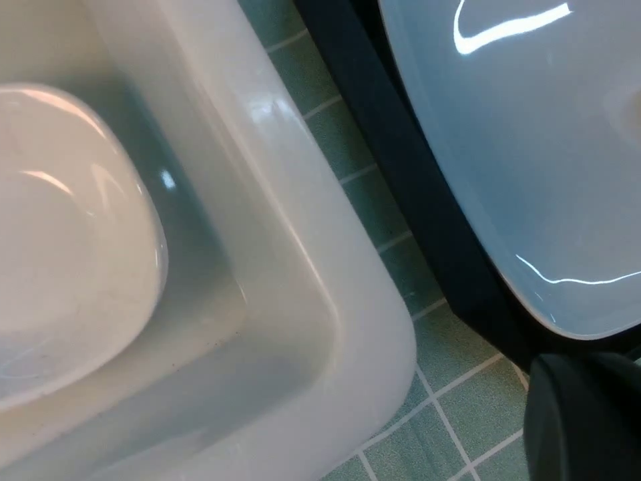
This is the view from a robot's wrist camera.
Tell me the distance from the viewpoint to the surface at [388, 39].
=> 0.309m
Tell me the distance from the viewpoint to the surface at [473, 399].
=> 0.312m
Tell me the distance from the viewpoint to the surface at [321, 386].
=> 0.164m
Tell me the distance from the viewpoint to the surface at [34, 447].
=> 0.278m
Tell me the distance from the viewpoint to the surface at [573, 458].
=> 0.084m
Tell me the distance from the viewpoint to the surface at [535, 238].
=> 0.323m
